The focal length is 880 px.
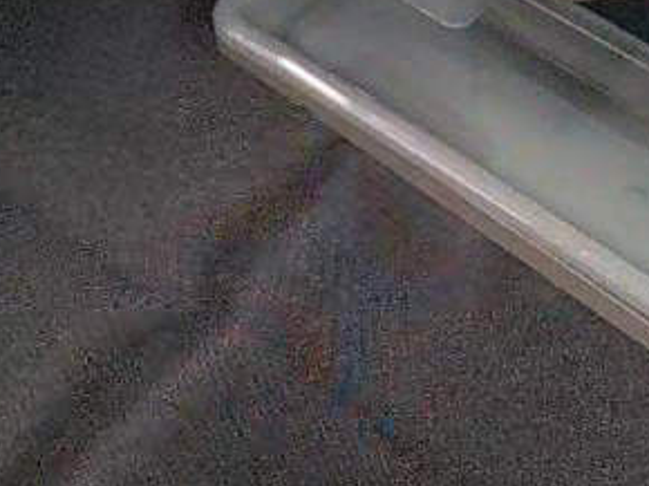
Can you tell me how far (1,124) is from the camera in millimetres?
240

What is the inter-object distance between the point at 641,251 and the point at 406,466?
7.8 cm

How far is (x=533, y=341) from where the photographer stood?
0.212 meters

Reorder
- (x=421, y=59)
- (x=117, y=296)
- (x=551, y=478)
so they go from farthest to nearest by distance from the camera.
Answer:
(x=421, y=59)
(x=117, y=296)
(x=551, y=478)

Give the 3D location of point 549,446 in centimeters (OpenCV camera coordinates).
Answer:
(5.2, 4.7, 20.0)

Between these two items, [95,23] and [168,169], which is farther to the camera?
[95,23]

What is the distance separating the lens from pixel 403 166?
0.229 meters

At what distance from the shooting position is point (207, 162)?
23.5 cm

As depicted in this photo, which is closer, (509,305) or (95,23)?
(509,305)

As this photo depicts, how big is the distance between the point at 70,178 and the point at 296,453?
0.095 meters

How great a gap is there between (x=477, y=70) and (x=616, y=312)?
7.3 cm

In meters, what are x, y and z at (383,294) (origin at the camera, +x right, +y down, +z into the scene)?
(0.015, 0.013, 0.218)

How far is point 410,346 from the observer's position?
212 mm

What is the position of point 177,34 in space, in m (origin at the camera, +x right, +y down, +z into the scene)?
(-0.041, -0.057, 0.254)

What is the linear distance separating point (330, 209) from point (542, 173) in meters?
0.054

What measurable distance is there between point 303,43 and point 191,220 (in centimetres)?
5.6

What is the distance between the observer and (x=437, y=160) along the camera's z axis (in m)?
0.217

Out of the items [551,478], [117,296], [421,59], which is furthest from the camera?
[421,59]

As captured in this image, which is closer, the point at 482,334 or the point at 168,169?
the point at 482,334

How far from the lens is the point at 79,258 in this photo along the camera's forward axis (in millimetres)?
222

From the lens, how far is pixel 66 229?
0.226m

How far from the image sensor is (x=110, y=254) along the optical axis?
223mm

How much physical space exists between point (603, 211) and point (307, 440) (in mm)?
92
